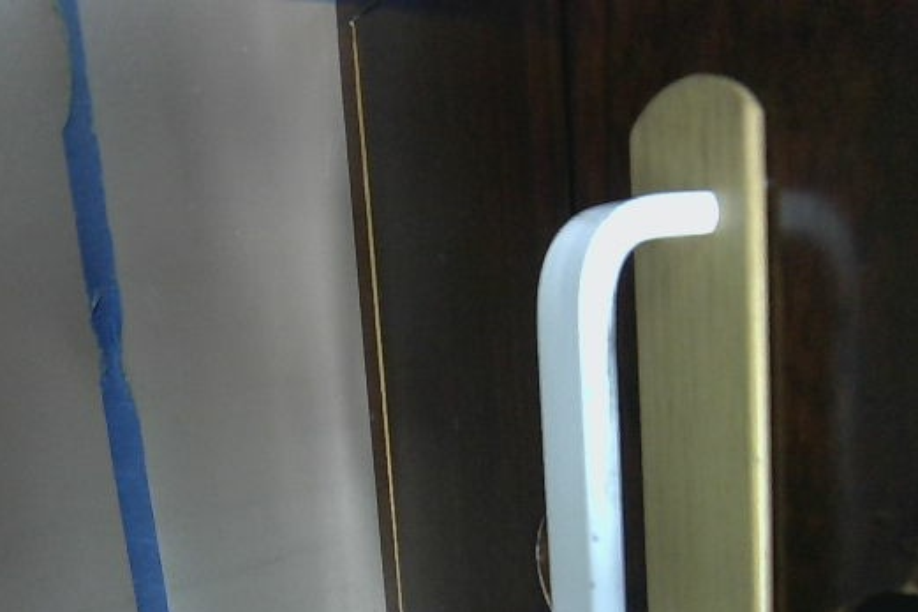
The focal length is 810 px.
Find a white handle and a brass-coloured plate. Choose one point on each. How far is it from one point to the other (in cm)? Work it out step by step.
White handle: at (589, 531), depth ~ 14.5 cm
Brass-coloured plate: at (703, 353), depth ~ 15.2 cm
Gap in the image plane ~ 4.0 cm
Depth gap = 15.2 - 14.5 = 0.7 cm
Straight-line distance = sqrt(gap in the image plane**2 + depth gap**2) = sqrt(4.0**2 + 0.7**2) = 4.1 cm
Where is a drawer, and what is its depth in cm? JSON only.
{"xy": [483, 353], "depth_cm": 22.7}
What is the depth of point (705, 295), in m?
0.150
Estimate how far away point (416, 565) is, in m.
0.281
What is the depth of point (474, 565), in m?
0.249
